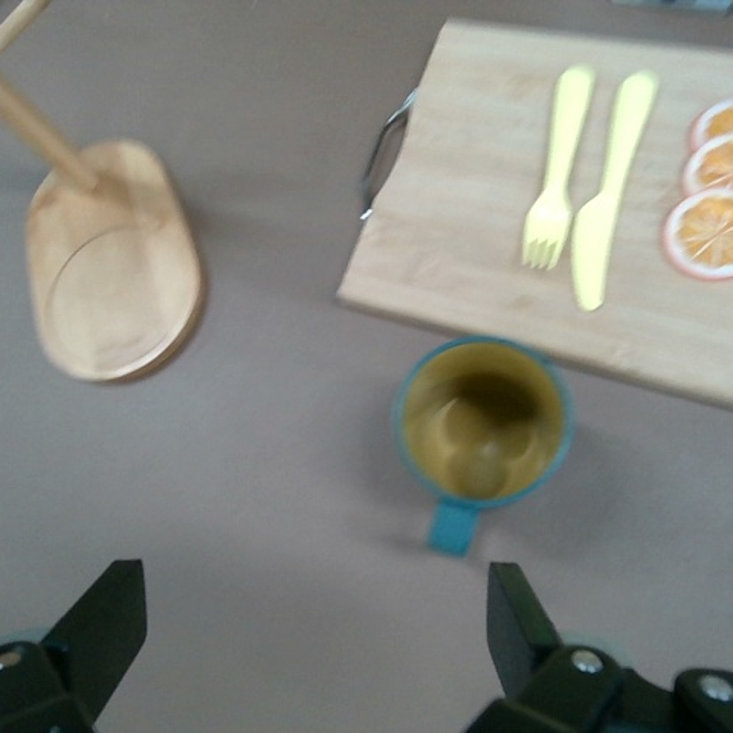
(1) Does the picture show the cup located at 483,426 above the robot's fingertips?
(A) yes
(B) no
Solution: A
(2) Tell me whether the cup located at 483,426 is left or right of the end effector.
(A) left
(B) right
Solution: B
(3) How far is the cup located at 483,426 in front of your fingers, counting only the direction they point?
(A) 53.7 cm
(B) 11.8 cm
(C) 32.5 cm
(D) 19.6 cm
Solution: D
